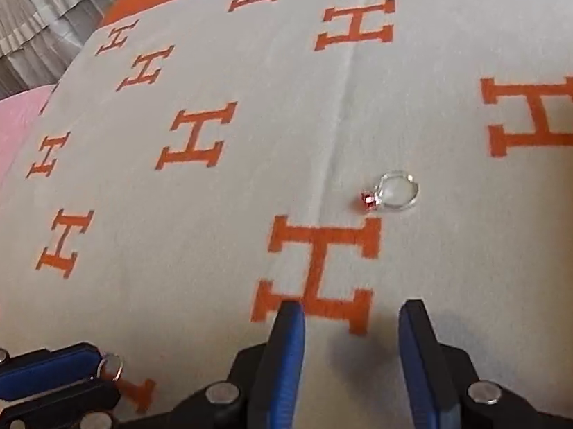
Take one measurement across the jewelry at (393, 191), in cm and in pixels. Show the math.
Real size ~ 2.1 cm
Edge pixels: (365, 191), (418, 191)
Size in pixels = 418 - 365 = 53 px
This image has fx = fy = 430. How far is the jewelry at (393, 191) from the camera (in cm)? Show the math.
Distance = focal length * real size / size in pixels = 430 * 2.1 / 53 = 17.0 cm
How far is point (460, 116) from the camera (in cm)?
17.2
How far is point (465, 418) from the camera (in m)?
0.075
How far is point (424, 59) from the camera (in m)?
0.198
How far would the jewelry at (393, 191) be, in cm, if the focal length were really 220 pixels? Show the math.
Distance = focal length * real size / size in pixels = 220 * 2.1 / 53 = 8.7 cm
